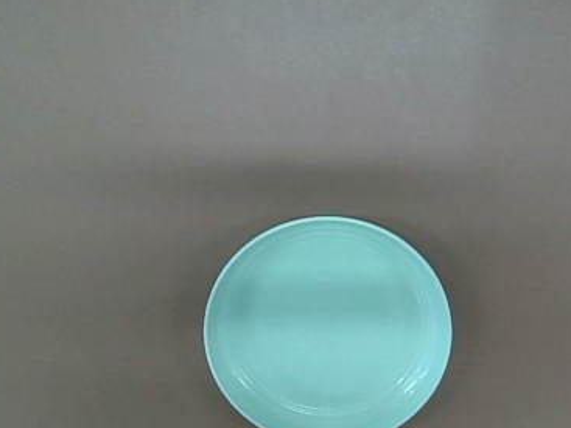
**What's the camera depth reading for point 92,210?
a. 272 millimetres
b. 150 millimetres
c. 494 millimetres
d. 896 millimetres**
c. 494 millimetres

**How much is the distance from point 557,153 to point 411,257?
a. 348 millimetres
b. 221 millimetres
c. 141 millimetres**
c. 141 millimetres

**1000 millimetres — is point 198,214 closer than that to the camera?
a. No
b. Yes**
b. Yes

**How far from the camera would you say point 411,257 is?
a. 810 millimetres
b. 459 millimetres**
b. 459 millimetres

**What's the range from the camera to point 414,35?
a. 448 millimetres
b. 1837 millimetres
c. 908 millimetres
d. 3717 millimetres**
a. 448 millimetres

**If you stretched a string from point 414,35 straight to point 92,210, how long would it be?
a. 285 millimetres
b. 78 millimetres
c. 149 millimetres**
a. 285 millimetres

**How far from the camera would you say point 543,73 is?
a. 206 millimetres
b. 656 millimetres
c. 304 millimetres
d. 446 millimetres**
d. 446 millimetres

